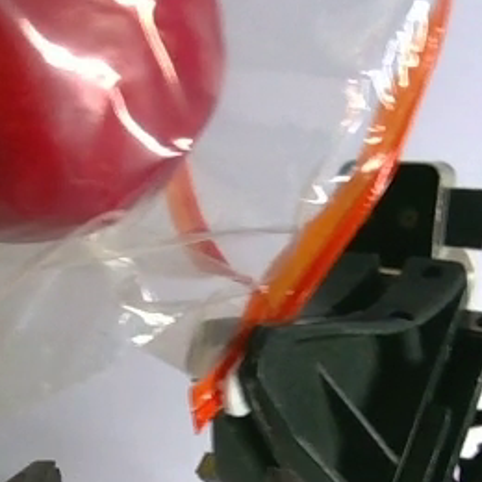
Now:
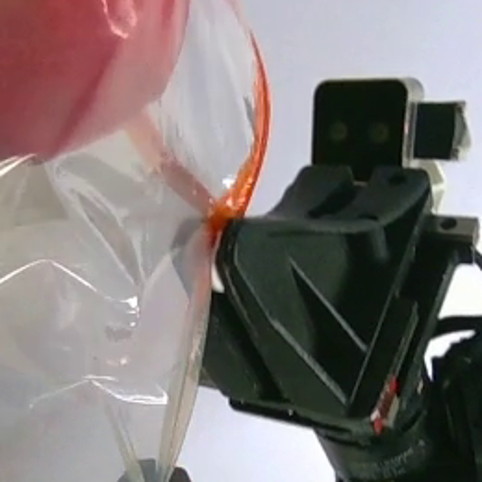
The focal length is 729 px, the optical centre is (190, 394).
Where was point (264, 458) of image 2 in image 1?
out of view
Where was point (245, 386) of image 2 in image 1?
out of view
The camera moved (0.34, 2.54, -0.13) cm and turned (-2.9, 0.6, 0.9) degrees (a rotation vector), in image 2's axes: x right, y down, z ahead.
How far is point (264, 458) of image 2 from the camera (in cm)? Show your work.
Same point in image 1: out of view, so can't triangulate
Depth by eye ≈ 88.2 cm
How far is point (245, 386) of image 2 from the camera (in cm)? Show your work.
Same point in image 1: out of view, so can't triangulate
Depth by eye ≈ 25.1 cm
